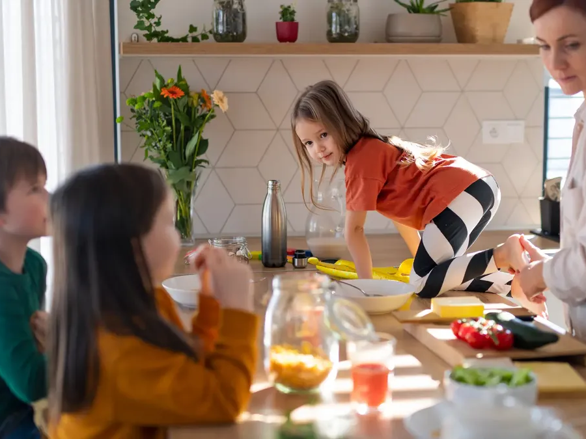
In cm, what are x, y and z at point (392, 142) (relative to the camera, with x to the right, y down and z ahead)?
(32, -24, 246)

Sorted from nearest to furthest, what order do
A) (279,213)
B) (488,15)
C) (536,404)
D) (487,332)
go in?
(536,404), (487,332), (279,213), (488,15)

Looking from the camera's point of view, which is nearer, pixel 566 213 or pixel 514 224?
pixel 566 213

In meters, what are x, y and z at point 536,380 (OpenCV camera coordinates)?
(0.34, 0.22, 1.05)

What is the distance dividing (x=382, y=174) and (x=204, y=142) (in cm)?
74

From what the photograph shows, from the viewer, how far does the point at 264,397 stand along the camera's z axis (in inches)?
45.9

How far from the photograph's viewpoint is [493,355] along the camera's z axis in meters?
1.25

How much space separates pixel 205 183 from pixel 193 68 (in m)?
0.43

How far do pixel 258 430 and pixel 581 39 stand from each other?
89 centimetres

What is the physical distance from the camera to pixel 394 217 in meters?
2.42

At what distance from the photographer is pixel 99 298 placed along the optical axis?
3.49ft

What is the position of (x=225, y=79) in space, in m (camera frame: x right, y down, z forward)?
(-0.25, -0.53, 2.93)

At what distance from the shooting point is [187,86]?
9.03 feet

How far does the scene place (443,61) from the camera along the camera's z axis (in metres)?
3.00

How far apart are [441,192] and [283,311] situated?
4.17 feet

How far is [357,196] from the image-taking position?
7.66 ft

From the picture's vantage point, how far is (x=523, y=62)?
9.94 feet

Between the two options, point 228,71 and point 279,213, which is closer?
point 279,213

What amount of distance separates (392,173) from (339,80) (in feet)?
2.29

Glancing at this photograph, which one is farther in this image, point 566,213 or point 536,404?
point 566,213

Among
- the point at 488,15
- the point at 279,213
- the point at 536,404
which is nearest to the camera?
the point at 536,404

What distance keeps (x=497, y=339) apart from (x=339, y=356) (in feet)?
0.90

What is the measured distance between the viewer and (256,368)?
131cm
